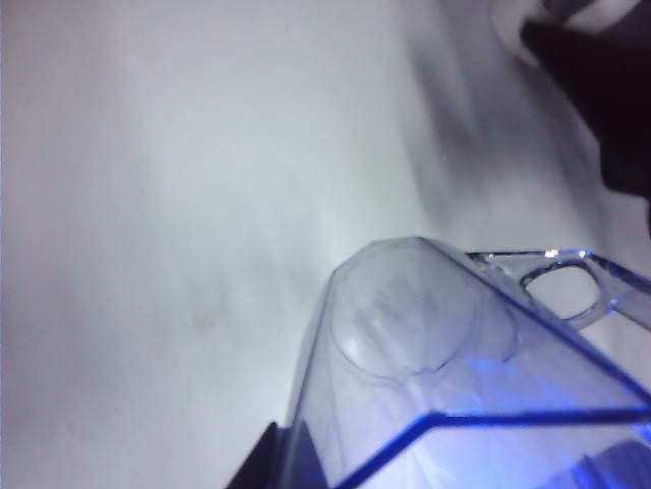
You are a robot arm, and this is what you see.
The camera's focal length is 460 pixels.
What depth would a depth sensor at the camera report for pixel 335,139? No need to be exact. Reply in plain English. It's about 264 mm away.
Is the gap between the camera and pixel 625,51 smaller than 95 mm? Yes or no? No
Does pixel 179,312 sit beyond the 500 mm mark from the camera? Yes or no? No
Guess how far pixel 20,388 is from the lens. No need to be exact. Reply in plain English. It's about 200 mm away.
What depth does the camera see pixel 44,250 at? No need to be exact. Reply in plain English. The camera is 212 mm from pixel 44,250.
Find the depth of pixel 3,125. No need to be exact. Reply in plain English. 215 mm from the camera.
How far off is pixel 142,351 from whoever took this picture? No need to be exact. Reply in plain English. Depth: 217 mm.
